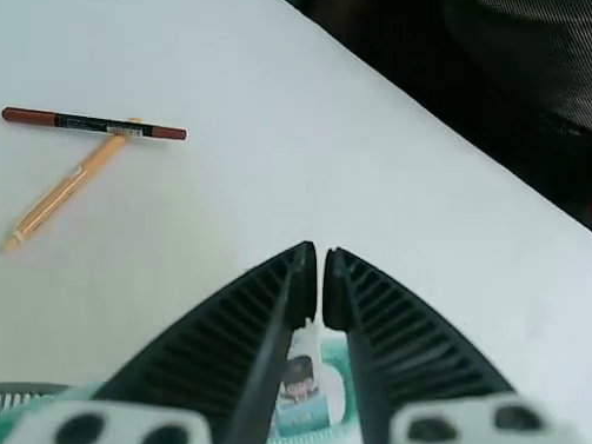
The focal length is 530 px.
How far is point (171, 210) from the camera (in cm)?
40.5
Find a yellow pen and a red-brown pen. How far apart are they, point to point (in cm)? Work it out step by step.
Yellow pen: at (67, 187), depth ≈ 38.4 cm
Red-brown pen: at (94, 123), depth ≈ 40.1 cm
Offset in the image plane ≈ 5.0 cm
Depth offset = 40.1 - 38.4 = 1.7 cm
Straight-line distance = √(offset in the image plane² + depth offset²) = √(5.0² + 1.7²) = 5.3 cm
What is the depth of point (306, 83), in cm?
50.0
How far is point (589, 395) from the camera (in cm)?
42.2
